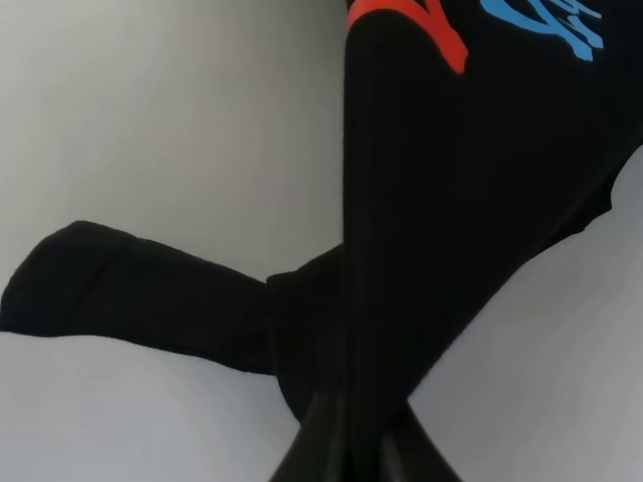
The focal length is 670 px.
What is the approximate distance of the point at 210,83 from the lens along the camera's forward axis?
0.32m

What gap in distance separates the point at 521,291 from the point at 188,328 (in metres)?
0.19

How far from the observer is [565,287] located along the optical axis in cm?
38.8

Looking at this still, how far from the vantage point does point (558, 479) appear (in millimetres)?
415

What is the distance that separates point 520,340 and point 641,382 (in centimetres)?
9.0

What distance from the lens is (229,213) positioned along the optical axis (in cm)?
33.5

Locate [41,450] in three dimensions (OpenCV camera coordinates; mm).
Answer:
(-138, 104, 338)

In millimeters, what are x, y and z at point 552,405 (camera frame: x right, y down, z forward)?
(138, 98, 403)

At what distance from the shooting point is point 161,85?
316 millimetres

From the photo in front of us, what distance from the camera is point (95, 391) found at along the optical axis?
338 millimetres

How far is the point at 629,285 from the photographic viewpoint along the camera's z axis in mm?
398

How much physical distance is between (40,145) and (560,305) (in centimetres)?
28.9

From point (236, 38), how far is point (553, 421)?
0.933 feet

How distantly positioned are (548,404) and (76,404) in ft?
0.87

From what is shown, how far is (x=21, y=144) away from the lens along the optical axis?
309 mm

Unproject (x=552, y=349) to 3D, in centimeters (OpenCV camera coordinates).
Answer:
(13.5, 6.4, 39.5)

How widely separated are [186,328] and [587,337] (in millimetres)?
234

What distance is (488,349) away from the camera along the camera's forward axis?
38.5 centimetres
